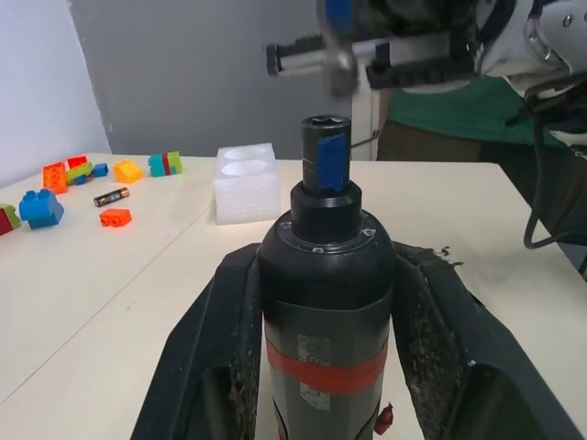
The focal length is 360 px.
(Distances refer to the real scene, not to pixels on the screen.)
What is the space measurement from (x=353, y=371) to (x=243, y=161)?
0.414m

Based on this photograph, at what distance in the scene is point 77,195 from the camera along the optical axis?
1.909ft

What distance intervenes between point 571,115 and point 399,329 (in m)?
0.220

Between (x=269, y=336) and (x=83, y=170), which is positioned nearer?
(x=269, y=336)

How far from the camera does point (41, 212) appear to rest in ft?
1.529

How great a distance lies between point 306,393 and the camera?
9.6 centimetres

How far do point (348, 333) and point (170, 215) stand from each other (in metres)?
0.436

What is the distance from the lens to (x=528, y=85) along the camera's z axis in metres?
0.227

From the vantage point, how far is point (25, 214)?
0.463m

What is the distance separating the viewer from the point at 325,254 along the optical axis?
79 millimetres

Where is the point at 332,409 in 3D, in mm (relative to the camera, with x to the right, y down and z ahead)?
(10, 49, 97)

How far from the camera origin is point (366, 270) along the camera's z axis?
3.09 inches

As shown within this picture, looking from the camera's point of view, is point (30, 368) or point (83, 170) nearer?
point (30, 368)

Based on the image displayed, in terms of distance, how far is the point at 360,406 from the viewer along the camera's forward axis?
10.0cm

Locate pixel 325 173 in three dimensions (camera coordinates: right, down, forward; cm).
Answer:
(0.6, -1.0, 7.7)

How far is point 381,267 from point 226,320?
0.115 ft

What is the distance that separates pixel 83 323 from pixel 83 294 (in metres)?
0.044

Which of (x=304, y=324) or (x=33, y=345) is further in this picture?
(x=33, y=345)

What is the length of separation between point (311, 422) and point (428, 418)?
1.53 inches

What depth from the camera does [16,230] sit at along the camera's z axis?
0.480 m

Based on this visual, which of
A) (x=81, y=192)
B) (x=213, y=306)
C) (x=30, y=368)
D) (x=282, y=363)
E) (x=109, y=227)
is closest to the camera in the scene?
(x=213, y=306)

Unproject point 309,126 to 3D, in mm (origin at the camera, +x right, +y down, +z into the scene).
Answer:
(3, -20, 74)

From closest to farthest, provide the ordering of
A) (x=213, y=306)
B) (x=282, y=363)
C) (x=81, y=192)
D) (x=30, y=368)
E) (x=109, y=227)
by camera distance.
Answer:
1. (x=213, y=306)
2. (x=282, y=363)
3. (x=30, y=368)
4. (x=109, y=227)
5. (x=81, y=192)
